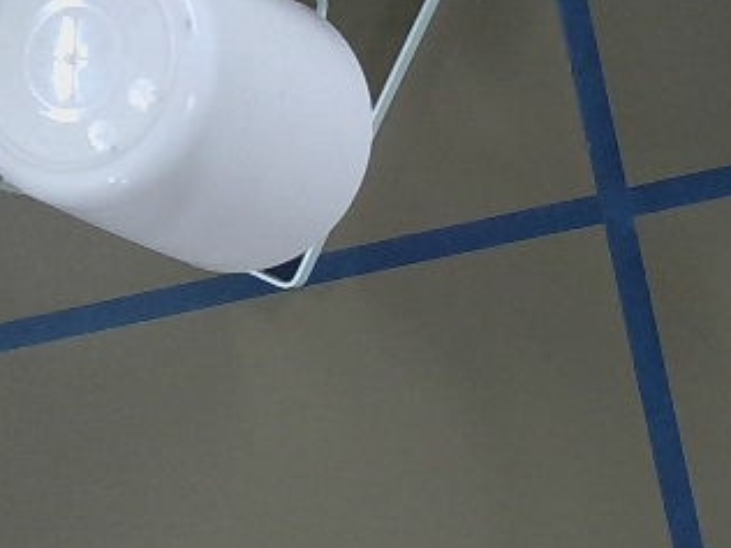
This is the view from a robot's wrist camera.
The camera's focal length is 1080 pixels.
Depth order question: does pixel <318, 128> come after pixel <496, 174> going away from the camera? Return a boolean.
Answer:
false
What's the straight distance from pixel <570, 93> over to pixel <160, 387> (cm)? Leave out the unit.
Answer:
17.4
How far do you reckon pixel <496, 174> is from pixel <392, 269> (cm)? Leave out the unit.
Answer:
4.8
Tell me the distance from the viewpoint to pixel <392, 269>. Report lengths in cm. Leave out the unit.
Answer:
36.8
